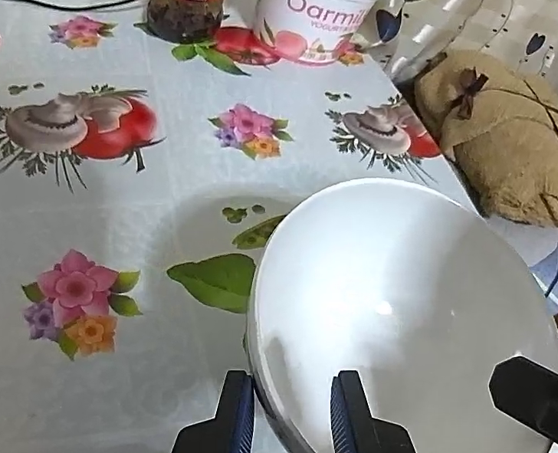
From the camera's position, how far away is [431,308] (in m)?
0.169

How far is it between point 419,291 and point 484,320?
0.090 feet

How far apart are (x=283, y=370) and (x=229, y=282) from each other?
0.115 metres

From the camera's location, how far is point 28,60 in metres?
0.304

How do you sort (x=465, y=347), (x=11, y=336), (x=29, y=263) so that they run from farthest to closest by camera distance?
(x=29, y=263) > (x=11, y=336) > (x=465, y=347)

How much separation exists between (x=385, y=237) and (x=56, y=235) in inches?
6.47

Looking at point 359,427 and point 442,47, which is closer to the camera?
point 359,427

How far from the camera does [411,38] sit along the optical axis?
574 mm

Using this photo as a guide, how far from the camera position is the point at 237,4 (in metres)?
0.443

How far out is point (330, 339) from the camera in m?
0.155

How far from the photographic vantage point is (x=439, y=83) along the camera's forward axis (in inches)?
23.37

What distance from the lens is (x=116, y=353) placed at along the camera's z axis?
0.198 metres

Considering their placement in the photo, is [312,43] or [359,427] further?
[312,43]

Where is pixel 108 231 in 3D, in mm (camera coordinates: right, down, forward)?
(-89, 2, 236)

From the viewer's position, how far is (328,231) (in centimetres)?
14.9

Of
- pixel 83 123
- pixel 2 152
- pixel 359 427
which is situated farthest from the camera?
pixel 83 123

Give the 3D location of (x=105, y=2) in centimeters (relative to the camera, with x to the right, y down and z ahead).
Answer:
(-16.0, -21.1, 38.3)

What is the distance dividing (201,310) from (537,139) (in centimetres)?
49.3

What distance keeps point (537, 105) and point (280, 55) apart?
0.391 meters

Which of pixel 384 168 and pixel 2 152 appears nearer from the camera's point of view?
pixel 2 152

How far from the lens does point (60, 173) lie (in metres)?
0.250

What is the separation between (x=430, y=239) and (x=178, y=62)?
0.263 metres

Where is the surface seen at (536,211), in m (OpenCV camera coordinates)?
(0.325, -0.024, 0.535)
